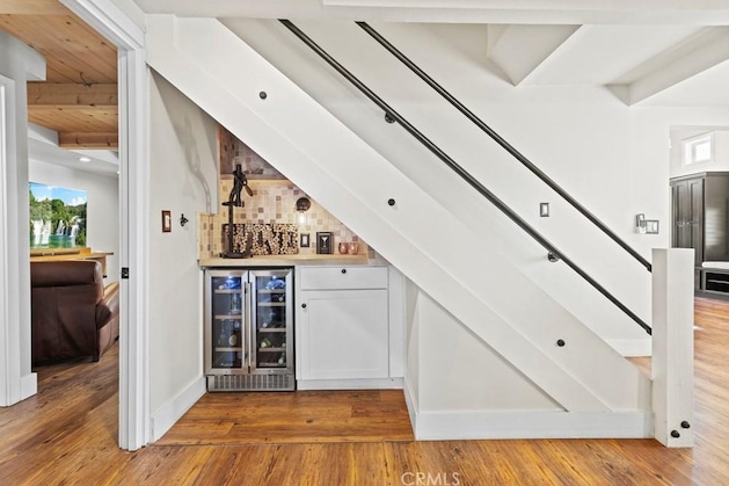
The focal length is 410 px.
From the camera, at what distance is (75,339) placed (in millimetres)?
3628

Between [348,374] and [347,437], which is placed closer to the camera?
[347,437]

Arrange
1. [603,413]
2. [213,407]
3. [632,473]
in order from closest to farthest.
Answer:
1. [632,473]
2. [603,413]
3. [213,407]

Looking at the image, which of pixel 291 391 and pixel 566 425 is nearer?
pixel 566 425

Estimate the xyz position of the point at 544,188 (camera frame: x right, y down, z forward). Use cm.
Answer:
(155, -47, 354)

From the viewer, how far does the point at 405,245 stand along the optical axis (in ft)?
7.62

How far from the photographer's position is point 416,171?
137 inches

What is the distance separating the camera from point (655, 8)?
2152 mm

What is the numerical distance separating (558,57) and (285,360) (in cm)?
298

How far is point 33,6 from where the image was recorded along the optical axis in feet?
7.67

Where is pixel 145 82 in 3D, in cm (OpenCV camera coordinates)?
(-121, -89, 228)

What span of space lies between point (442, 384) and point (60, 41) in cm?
342

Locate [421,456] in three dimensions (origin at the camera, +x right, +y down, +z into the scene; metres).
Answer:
(0.30, 1.11, 2.14)

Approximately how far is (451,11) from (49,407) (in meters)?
3.55

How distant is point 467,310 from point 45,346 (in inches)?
142

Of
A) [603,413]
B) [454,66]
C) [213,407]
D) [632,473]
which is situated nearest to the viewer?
[632,473]

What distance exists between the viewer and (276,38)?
328cm

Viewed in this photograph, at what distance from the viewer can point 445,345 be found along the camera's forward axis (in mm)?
2341

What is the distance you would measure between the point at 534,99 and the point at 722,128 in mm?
2014

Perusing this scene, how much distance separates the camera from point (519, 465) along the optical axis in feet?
6.72

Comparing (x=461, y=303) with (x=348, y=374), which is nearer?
(x=461, y=303)

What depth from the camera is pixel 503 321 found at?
230cm

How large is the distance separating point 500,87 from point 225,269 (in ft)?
8.88
